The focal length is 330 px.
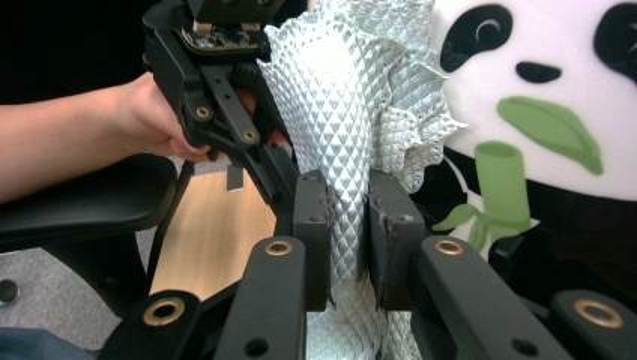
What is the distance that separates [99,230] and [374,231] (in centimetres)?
26.8

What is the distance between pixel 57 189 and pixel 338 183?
0.305m

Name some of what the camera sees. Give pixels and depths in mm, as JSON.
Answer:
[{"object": "quilted silver cloth", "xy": [353, 105], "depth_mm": 86}]

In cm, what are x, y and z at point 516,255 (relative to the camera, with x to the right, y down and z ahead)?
(5.6, 2.1, 9.1)

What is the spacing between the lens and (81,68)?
3.415 feet

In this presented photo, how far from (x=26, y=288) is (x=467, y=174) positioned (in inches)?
58.92

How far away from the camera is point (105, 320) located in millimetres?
997

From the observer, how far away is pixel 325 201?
0.080m

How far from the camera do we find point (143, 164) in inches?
12.08

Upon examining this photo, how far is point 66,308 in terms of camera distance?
1.040 meters

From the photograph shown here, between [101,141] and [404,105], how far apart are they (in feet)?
0.806

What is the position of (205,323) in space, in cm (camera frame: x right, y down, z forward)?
(-2.1, 2.7, 6.1)

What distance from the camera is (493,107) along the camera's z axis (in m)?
0.082

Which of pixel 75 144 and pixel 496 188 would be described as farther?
pixel 75 144

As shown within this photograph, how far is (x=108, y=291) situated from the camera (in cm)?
38.3

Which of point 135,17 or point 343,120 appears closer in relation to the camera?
point 343,120

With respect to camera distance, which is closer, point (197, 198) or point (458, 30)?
point (458, 30)

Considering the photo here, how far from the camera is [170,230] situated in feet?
1.208
